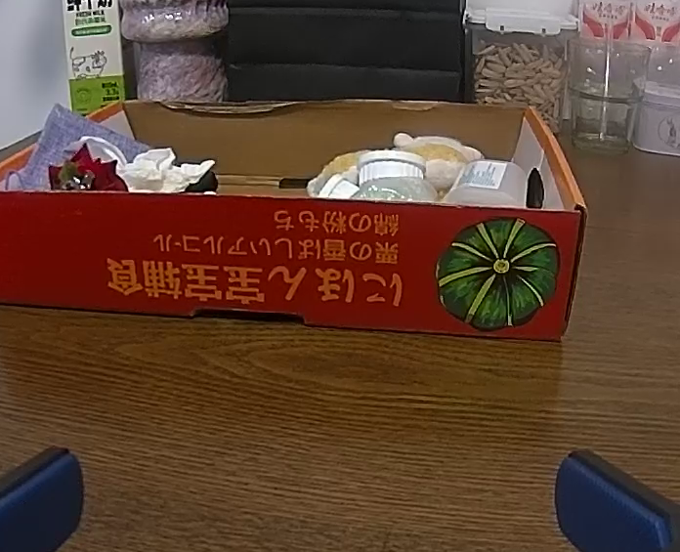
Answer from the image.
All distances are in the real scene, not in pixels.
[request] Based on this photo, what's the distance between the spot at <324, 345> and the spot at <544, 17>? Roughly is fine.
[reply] 0.53m.
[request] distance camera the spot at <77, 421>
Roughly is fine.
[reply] 0.30m.
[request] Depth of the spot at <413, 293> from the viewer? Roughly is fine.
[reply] 0.36m.
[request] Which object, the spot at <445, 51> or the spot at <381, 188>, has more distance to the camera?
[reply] The spot at <445, 51>.
